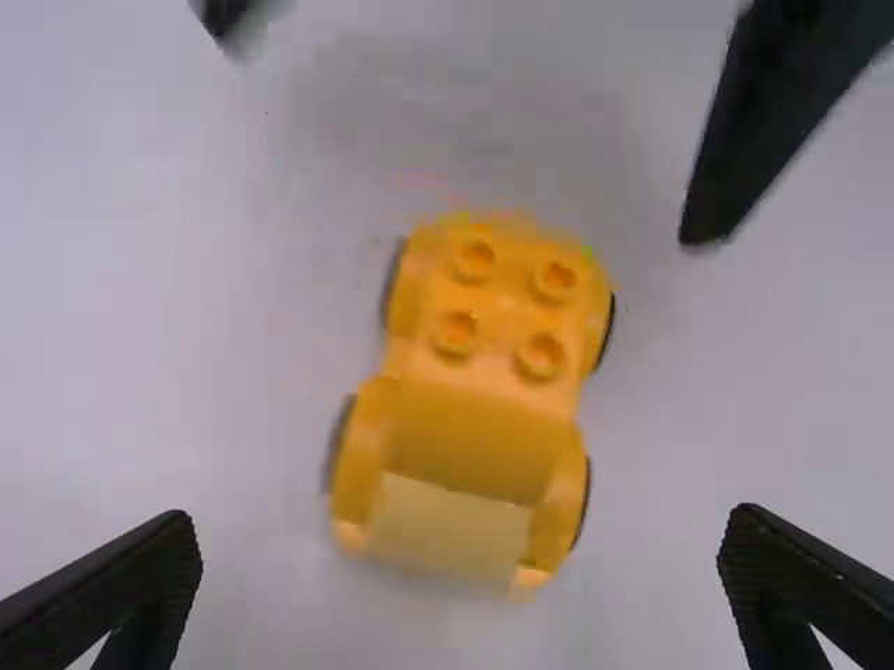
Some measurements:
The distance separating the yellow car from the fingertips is 0.6 inches.
